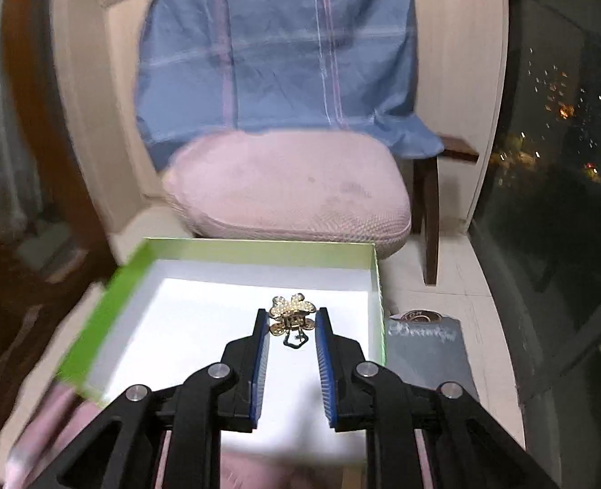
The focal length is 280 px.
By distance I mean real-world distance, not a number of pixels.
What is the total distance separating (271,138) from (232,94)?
397 millimetres

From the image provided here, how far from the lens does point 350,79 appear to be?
751 mm

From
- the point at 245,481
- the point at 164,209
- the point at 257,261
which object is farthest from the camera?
the point at 164,209

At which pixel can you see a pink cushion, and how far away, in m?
[289,188], 0.366 m

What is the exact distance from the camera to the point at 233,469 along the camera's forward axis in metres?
0.169

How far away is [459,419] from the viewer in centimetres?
5.5

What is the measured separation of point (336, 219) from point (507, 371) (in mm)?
752

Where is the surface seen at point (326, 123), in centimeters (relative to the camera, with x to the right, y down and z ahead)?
(8.0, -37.5, 80.2)

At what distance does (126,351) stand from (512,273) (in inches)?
40.73

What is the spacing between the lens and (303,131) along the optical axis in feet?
1.882

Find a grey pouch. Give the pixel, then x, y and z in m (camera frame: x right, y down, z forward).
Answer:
(427,347), at (0.130, 0.104, 0.249)

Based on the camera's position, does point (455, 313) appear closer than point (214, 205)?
No

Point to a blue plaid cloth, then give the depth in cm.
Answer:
(280,43), 70.4 cm

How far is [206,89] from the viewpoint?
2.529ft

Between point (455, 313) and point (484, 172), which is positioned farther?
point (484, 172)

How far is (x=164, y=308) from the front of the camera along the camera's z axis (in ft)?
1.008

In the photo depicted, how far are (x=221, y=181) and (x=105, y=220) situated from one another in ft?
3.562

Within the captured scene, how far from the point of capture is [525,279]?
0.662 metres

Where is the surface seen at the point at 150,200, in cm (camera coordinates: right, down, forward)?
(-77.5, -23.1, 127.5)

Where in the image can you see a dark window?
[579, 157]

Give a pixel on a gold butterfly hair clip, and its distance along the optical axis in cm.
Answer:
[292,313], 12.5 cm

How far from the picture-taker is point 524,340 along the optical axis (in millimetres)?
594
